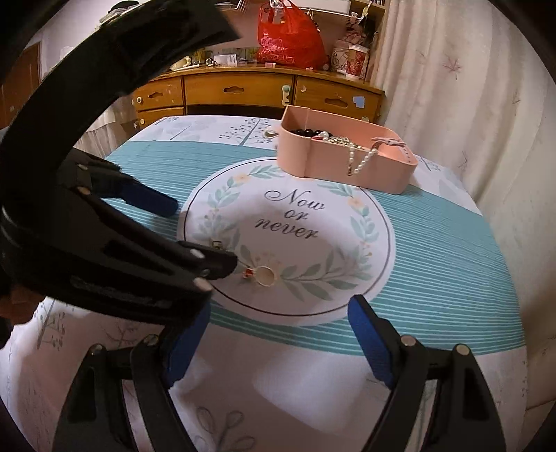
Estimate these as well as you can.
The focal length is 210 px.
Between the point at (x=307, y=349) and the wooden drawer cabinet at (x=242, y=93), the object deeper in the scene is the wooden drawer cabinet at (x=242, y=93).
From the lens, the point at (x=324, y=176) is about 0.227 m away.
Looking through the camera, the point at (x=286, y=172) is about 0.235 m away.
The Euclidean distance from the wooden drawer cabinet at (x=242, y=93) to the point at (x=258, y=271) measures 0.839 m.
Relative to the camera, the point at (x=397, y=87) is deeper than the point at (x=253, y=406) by 0.405 m.
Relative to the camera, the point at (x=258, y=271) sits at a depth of 0.151 m.
